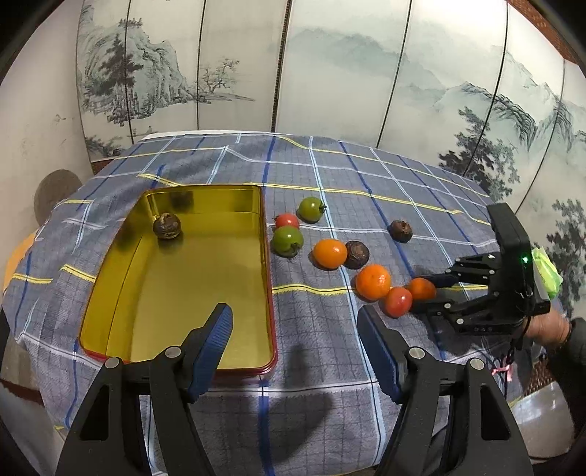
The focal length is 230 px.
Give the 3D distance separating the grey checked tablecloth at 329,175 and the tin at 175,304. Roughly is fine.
0.38m.
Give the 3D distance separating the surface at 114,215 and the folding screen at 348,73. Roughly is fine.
0.95m.
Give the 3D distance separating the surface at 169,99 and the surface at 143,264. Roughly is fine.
1.19m.
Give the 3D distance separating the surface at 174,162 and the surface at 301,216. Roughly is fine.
0.26m.
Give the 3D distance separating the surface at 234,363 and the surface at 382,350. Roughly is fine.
0.15m.
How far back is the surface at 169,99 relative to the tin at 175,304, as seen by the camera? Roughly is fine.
0.70m.
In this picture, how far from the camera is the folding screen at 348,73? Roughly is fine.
0.71m.
